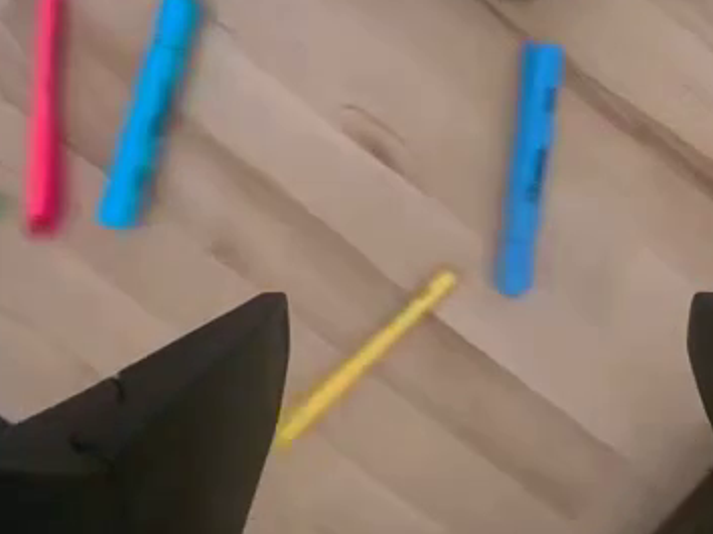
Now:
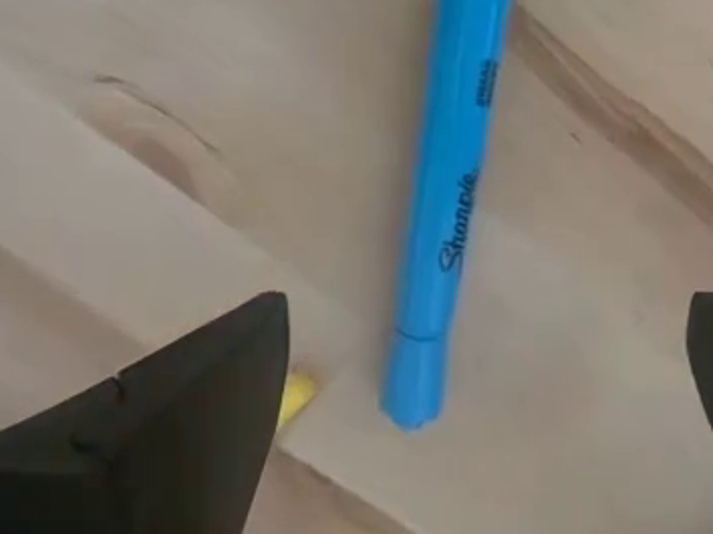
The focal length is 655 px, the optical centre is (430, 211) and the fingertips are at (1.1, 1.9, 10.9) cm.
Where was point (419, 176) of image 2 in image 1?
[514, 151]
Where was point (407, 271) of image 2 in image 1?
[508, 204]
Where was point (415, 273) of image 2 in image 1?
[513, 205]
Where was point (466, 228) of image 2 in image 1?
[541, 177]
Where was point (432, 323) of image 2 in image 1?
[523, 233]
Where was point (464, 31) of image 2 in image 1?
[537, 74]
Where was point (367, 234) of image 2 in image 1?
[486, 187]
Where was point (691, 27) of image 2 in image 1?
[671, 66]
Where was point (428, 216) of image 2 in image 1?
[519, 173]
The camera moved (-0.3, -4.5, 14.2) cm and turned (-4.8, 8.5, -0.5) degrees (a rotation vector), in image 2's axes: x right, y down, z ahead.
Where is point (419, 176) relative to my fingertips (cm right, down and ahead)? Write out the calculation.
In image 1: (514, 151)
Lens distortion: small
Without the rotation = (514, 151) rotated by (4.8, -8.5, 0.5) degrees = (417, 96)
Parallax in y = 96 − 176 = -80 px
Pixels from centre = 96 − 211 = -115 px
Depth = (focal length × move down − pixels from centre × move ahead) / parallax = (655 × (-4.5) − (-115) × 14.2) / (-80) = (-2947.5 − (-1633)) / (-80) = -1314.5 / (-80) = 16.4 cm
Right of the camera = (x − centre x) × depth / focal length = (419 − 430) × 16.4 / 655 = -0.3 cm
Down from the camera = (y − centre y) × depth / focal length = (176 − 211) × 16.4 / 655 = -0.9 cm
From the fingertips = (right, down, depth) − fingertips = (-0.3, -0.9, 16.4) − (1.1, 1.9, 10.9) = (-1.4, -2.8, 5.5) cm
Would closing now pinch that exact spot? no
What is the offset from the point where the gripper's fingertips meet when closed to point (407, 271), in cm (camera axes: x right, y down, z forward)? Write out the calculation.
In image 1: (508, 204)
Lens distortion: small
Without the rotation = (508, 204) rotated by (4.8, -8.5, 0.5) degrees = (411, 149)
Parallax in y = 149 − 271 = -122 px
Pixels from centre = 149 − 211 = -62 px
Depth = (focal length × move down − pixels from centre × move ahead) / parallax = (655 × (-4.5) − (-62) × 14.2) / (-122) = (-2947.5 − (-880.4)) / (-122) = -2067.1 / (-122) = 16.9 cm
Right of the camera = (x − centre x) × depth / focal length = (407 − 430) × 16.9 / 655 = -0.6 cm
Down from the camera = (y − centre y) × depth / focal length = (271 − 211) × 16.9 / 655 = 1.5 cm
From the fingertips = (right, down, depth) − fingertips = (-0.6, 1.5, 16.9) − (1.1, 1.9, 10.9) = (-1.7, -0.4, 6.0) cm
Would closing now pinch that exact spot? no
